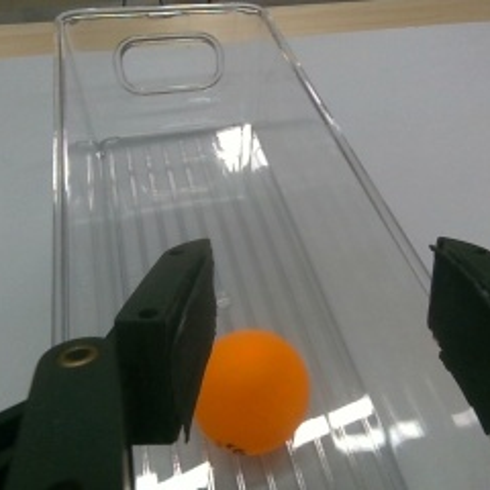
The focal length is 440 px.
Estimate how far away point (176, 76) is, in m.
0.31
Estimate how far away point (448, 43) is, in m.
0.38
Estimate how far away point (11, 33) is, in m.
0.37
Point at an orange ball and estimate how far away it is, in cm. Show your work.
Position in the image: (254, 397)
Edges: (240, 451), (270, 334)
Size in pixels = sqrt((270 - 240)**2 + (451 - 334)**2) = 121 px
Actual size ~ 4.0 cm
Depth = focal length * actual size / size in pixels = 440 * 4.0 / 121 = 14.5 cm
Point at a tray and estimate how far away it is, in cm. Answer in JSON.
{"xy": [203, 152], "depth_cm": 26.4}
